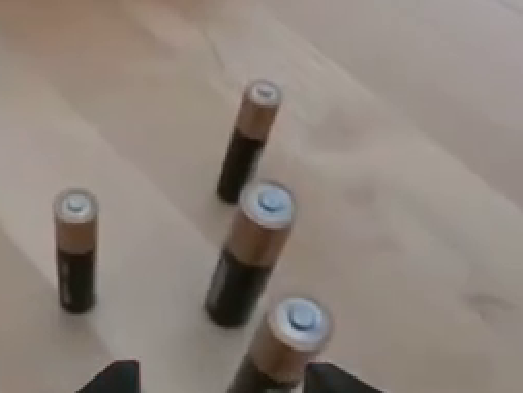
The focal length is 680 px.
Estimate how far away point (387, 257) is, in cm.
20.7
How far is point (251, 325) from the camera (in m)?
0.19
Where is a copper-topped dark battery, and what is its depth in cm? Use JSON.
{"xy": [263, 98], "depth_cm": 17.7}
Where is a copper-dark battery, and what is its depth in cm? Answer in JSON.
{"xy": [267, 209], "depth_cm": 14.8}
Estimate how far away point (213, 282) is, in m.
0.18
